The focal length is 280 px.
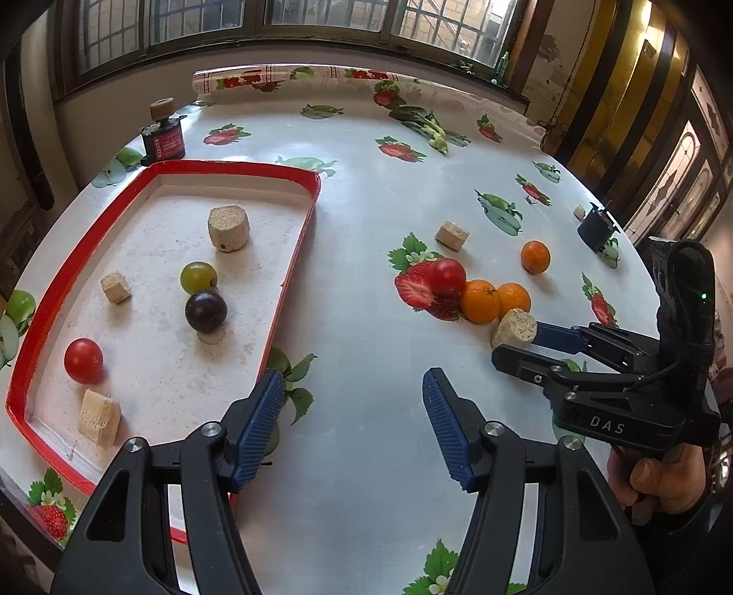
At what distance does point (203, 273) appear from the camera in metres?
0.173

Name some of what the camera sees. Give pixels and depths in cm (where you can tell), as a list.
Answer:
- dark plum [206,312]: 15.8 cm
- red tomato [83,359]
- green grape [197,276]: 17.1 cm
- bench [367,192]: 29.4 cm
- red-rimmed tray [293,256]

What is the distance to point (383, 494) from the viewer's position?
0.438ft

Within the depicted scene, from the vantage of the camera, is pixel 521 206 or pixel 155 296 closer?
pixel 155 296

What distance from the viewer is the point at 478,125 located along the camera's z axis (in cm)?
54.7

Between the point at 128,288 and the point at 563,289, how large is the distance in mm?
435

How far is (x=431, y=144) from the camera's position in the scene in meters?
0.413

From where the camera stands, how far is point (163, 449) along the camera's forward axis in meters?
0.066

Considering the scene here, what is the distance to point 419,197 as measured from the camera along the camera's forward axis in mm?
305

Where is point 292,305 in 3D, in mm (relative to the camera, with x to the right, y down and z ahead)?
(-42, 4, 197)

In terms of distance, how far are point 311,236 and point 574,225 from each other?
46.3cm

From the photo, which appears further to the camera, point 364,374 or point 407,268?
point 407,268

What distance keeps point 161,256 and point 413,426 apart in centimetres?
23.4

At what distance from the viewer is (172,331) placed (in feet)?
0.545

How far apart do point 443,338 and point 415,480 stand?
105 mm

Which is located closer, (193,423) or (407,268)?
(193,423)

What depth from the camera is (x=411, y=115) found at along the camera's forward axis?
0.456m

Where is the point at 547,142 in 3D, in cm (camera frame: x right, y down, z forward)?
(107.8, -87.5, 109.6)
